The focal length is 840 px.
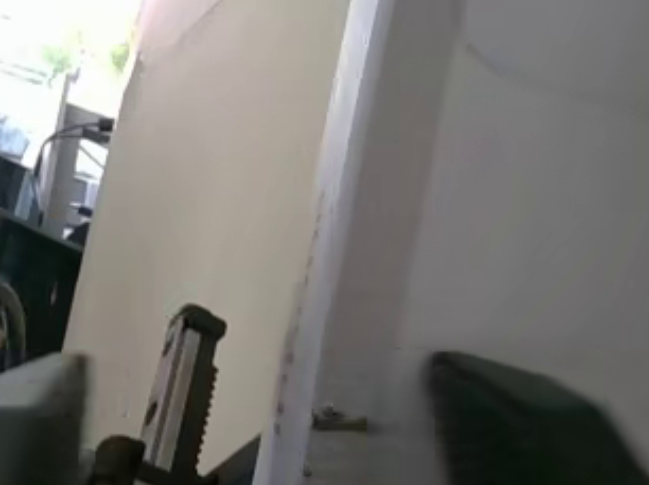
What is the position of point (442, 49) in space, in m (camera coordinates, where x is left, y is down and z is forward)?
(-0.014, -0.023, 0.106)

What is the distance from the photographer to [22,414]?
0.07m

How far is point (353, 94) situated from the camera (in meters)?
0.10

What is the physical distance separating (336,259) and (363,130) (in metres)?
0.02

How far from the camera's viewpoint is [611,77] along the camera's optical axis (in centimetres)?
11.3

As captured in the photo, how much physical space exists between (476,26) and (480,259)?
1.12 inches

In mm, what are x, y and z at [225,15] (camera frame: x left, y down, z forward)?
(60, -135, 510)

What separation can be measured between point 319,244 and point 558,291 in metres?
0.03

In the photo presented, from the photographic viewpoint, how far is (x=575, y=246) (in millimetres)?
109

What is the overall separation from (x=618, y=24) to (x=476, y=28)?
20mm

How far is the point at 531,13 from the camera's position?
11.0 cm

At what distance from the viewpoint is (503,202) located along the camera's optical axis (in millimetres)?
106

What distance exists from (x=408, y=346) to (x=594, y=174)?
0.109 ft

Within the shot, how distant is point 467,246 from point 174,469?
0.09 metres

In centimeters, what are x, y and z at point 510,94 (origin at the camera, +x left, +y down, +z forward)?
(-2.2, -1.8, 10.8)

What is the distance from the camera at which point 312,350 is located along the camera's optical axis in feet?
0.31

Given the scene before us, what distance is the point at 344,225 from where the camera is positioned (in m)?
0.10

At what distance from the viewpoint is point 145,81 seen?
73.2 cm
